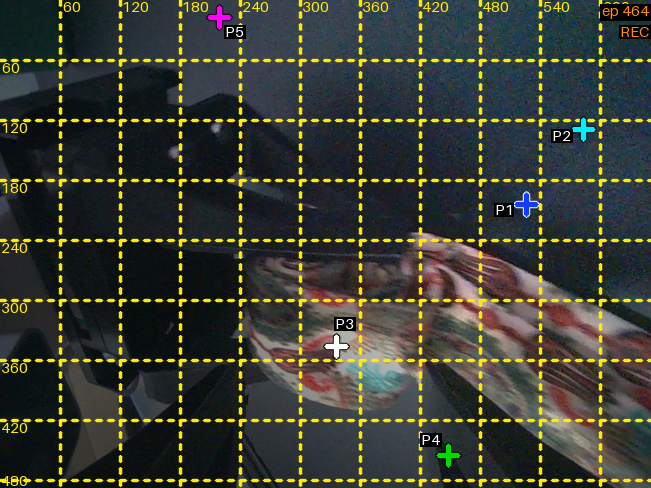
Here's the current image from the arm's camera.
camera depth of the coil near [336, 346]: 10.0 centimetres
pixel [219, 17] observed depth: 16.0 centimetres
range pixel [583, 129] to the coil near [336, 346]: 7.1 centimetres
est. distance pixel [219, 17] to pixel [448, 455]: 17.1 centimetres
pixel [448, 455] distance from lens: 8.0 centimetres
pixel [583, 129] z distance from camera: 7.7 centimetres
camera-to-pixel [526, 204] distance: 8.9 centimetres
